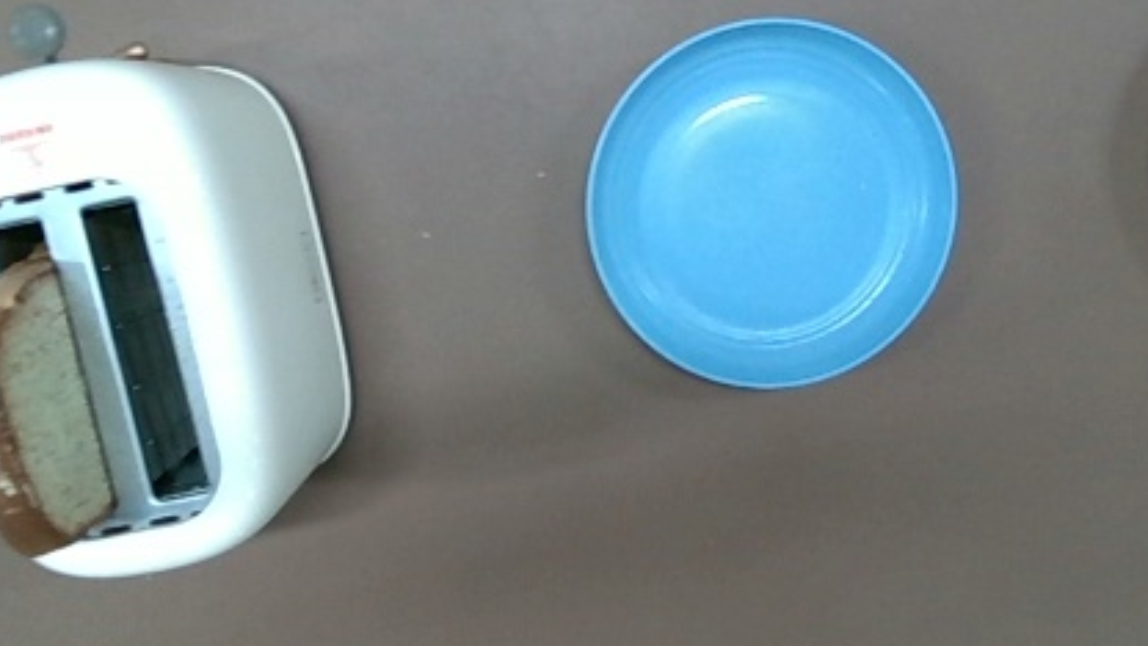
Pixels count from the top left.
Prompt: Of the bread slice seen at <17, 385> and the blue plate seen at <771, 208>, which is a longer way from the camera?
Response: The blue plate is farther.

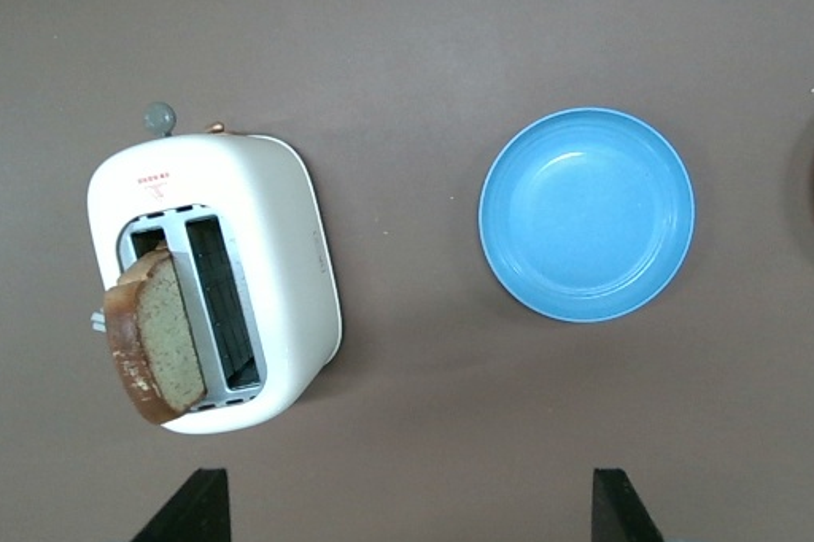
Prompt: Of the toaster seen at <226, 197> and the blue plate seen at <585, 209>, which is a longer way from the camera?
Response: The blue plate is farther.

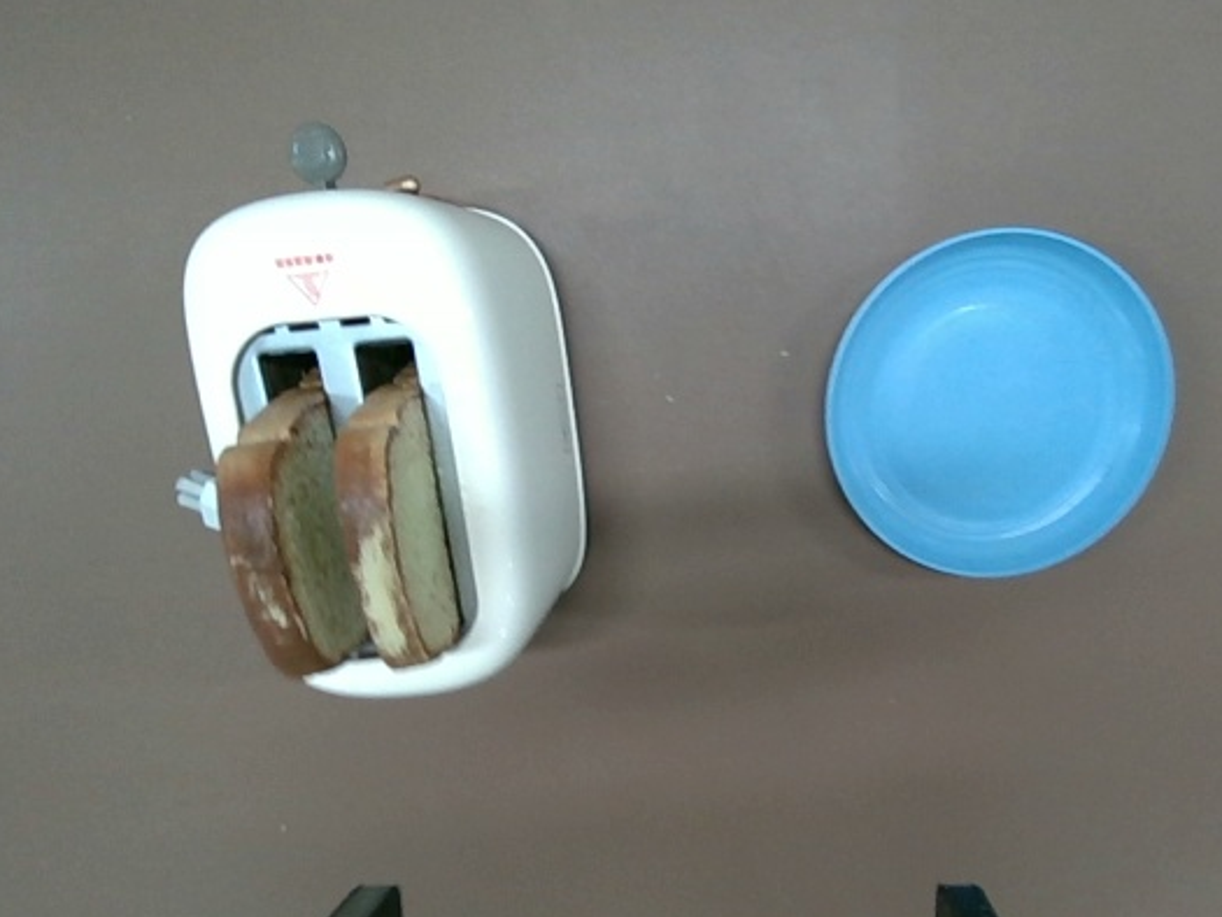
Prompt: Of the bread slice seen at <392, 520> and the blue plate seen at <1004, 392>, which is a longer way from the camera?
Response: The blue plate is farther.

